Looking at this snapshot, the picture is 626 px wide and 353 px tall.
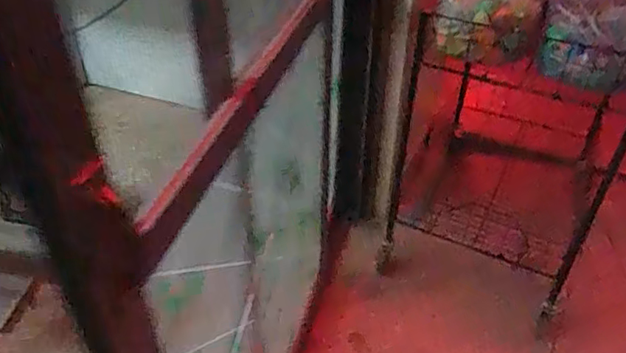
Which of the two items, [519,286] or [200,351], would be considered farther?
[519,286]

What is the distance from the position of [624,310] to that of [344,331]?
85.5 centimetres

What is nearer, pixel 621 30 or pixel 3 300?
pixel 621 30

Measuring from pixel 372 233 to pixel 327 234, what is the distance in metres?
0.142

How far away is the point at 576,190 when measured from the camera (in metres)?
2.074

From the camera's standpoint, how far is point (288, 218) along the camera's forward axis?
43.78 inches

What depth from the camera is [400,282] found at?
1608 mm

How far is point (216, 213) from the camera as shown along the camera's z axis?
27.02 inches

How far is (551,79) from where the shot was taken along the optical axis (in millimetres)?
1195

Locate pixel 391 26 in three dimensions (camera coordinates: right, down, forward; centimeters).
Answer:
(21.4, -40.7, 145.3)

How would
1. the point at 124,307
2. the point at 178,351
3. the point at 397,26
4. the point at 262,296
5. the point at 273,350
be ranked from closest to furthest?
1. the point at 124,307
2. the point at 178,351
3. the point at 262,296
4. the point at 273,350
5. the point at 397,26

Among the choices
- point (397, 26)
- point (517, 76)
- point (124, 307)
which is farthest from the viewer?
point (397, 26)

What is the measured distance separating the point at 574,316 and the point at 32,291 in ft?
5.087

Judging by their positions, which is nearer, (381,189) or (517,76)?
(517,76)

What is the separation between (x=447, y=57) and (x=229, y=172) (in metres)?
0.750

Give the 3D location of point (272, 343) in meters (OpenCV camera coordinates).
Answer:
(-0.080, 0.328, 1.068)

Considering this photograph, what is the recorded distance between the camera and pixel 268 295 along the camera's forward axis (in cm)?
97.1

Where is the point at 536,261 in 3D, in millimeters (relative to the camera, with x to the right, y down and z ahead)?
(611, 231, 1480)

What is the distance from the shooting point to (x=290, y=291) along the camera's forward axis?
43.44 inches

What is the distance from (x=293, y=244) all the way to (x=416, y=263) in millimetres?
609

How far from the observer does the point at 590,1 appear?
1.147 m

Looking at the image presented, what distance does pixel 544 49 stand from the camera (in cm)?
119.4

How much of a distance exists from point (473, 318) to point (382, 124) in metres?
0.613
